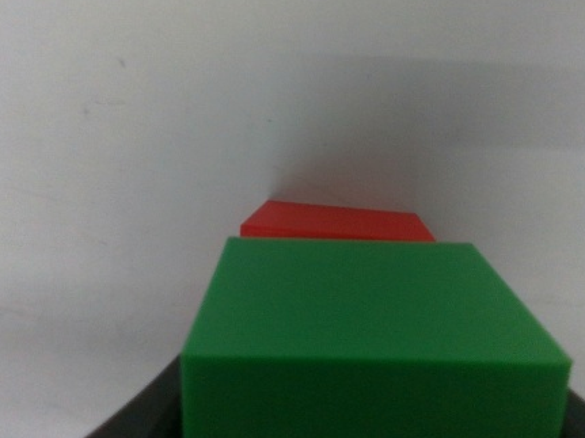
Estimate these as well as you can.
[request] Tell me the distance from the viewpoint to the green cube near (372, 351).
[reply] 0.097 meters
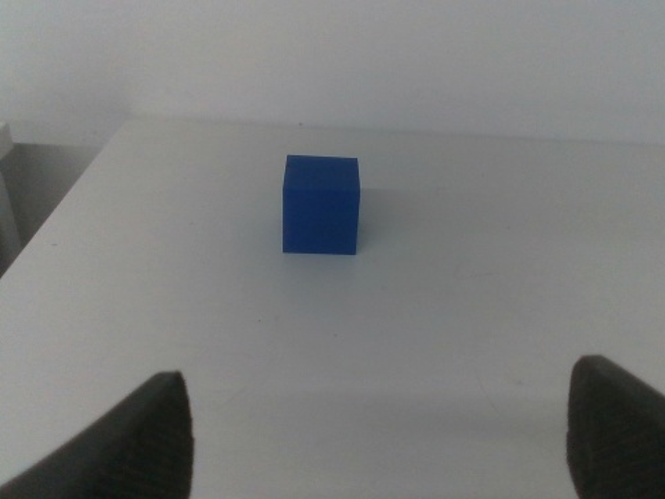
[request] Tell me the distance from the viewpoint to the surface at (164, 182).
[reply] 0.523 meters
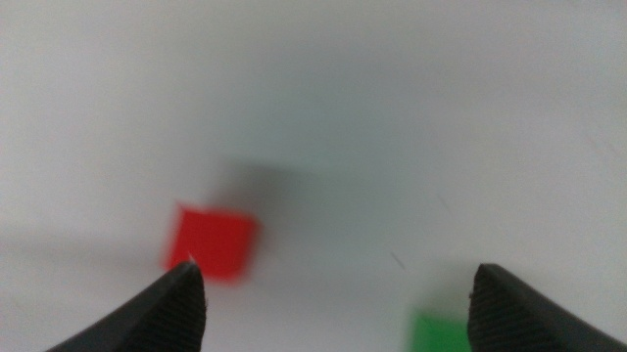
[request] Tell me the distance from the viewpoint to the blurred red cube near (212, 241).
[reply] 0.292 meters
